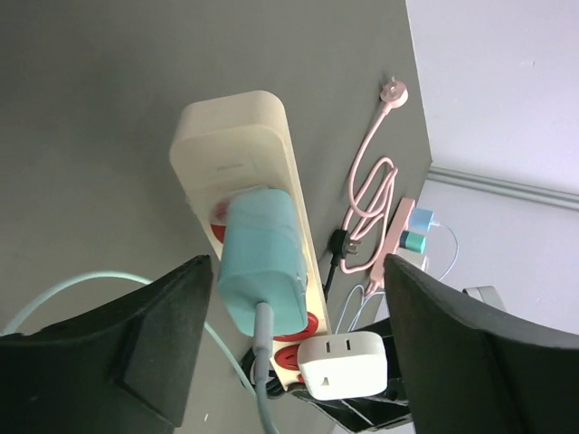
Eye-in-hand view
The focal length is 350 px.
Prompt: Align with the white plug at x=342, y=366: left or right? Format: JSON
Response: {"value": "right"}

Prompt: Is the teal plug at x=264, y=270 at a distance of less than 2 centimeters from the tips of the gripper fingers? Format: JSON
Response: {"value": false}

